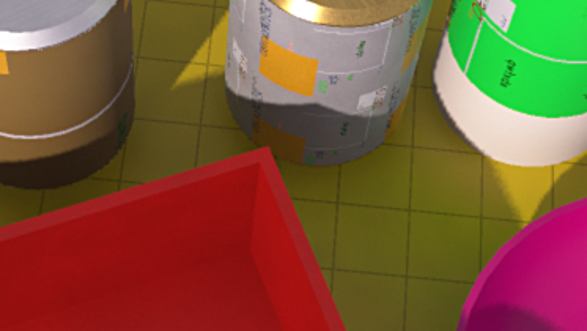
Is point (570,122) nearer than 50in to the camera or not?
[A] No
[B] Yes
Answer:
[B] Yes
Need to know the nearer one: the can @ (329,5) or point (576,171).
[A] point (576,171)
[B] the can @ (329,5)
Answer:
[B] the can @ (329,5)
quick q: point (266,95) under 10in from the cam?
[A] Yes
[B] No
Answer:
[B] No
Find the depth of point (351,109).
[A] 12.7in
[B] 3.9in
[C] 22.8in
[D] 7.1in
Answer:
[C] 22.8in
